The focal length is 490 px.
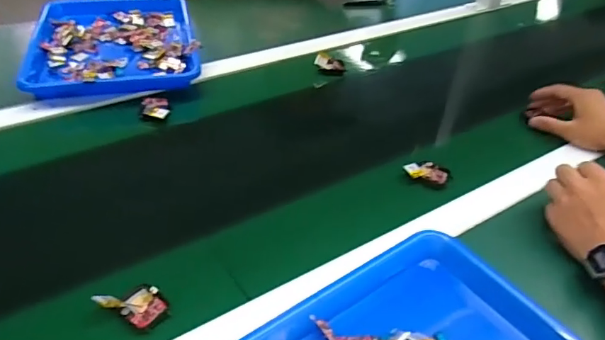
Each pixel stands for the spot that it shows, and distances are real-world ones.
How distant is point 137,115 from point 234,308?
0.340 m

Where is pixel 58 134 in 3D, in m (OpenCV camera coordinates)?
(-0.324, -0.047, 0.647)

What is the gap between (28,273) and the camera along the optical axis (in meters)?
0.635

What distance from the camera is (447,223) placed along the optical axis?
0.542 metres

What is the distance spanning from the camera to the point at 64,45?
760 millimetres

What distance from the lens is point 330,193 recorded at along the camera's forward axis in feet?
1.981

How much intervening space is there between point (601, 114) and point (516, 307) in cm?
33.3

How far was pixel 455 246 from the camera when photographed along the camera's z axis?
482 millimetres

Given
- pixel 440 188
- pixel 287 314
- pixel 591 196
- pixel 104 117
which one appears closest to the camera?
pixel 287 314

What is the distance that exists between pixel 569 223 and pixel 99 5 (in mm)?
818

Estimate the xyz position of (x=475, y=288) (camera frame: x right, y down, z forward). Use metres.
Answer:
(0.170, 0.116, 0.477)

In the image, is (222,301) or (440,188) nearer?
(222,301)

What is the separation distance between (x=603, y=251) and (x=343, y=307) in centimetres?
26.5

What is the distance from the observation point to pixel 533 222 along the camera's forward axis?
0.551 m

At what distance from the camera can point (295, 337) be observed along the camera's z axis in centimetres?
40.9

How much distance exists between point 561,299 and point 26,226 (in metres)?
0.639

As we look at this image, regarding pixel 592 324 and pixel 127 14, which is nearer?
pixel 592 324

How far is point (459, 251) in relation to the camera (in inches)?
18.91

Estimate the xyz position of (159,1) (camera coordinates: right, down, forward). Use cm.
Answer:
(-26.3, -31.1, 89.8)

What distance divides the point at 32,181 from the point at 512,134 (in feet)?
2.188

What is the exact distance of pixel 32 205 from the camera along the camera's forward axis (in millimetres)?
632

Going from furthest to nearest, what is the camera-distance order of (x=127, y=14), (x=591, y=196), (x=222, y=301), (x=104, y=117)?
(x=127, y=14) → (x=104, y=117) → (x=591, y=196) → (x=222, y=301)

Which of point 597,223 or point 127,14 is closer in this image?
point 597,223
